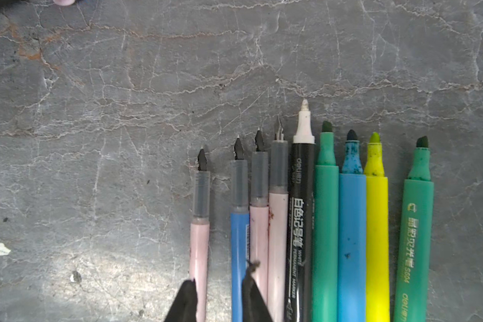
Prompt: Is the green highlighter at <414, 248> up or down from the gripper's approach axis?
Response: down

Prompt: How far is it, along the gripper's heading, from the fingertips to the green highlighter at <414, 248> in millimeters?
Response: 49

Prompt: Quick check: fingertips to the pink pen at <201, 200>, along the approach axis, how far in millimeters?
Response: 73

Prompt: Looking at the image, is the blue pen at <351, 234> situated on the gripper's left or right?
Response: right

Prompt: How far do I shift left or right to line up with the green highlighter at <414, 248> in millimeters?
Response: right: 119

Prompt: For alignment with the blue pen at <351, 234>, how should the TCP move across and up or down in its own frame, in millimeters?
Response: right: 81, down: 24

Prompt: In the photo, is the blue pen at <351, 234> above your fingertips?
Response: yes

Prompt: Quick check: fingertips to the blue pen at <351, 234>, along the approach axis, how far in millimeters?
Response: 53

